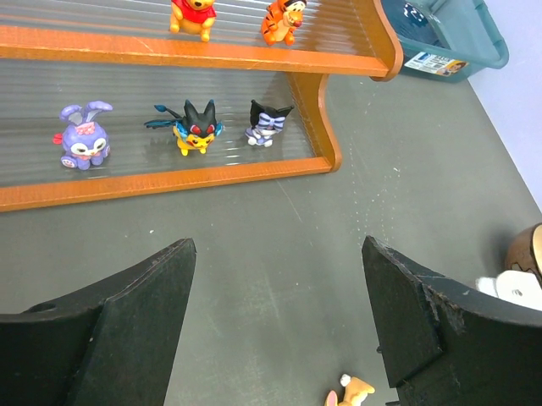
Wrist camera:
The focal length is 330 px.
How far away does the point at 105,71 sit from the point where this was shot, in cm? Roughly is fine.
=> ~38 centimeters
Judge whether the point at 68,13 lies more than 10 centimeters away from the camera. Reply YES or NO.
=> YES
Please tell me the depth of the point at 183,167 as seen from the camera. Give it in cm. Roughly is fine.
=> ~37 centimeters
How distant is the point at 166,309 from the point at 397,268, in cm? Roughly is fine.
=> ~8 centimeters
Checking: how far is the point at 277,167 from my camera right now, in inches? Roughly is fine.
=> ~16 inches
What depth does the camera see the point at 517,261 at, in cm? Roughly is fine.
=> ~49 centimeters
